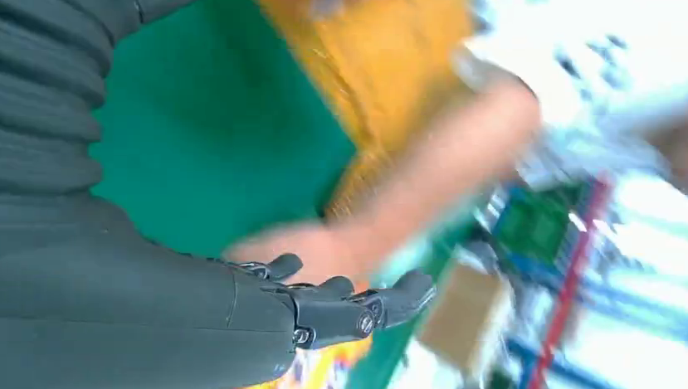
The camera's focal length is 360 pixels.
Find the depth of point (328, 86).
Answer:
Around 401 mm.
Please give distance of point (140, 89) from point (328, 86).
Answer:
Around 196 mm.
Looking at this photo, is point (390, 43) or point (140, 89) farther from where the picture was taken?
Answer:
Point (390, 43).
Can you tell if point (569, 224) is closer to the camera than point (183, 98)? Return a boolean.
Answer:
False
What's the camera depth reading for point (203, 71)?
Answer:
Around 292 mm.
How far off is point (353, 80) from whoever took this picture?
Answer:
Around 424 mm.
